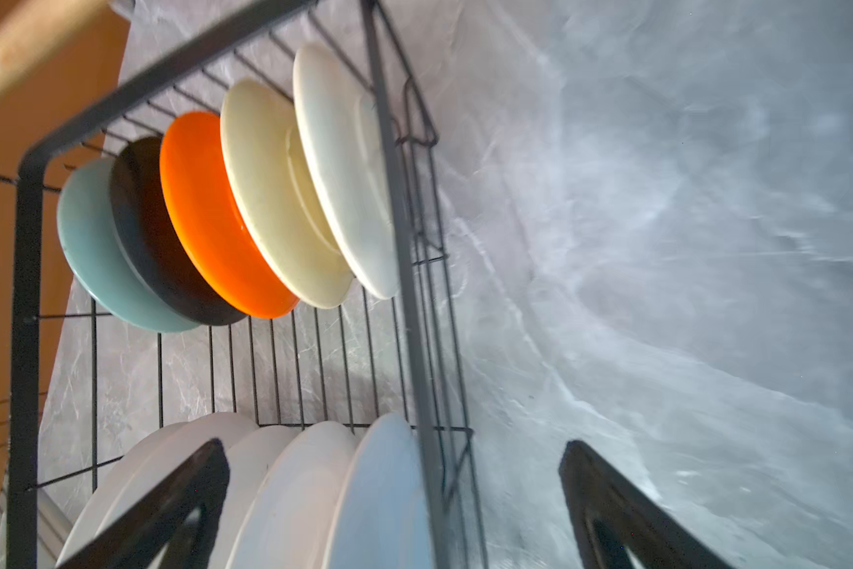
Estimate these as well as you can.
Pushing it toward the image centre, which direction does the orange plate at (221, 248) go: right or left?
right
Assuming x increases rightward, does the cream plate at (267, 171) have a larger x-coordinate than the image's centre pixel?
no
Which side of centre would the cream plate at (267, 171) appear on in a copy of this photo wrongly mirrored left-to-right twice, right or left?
left
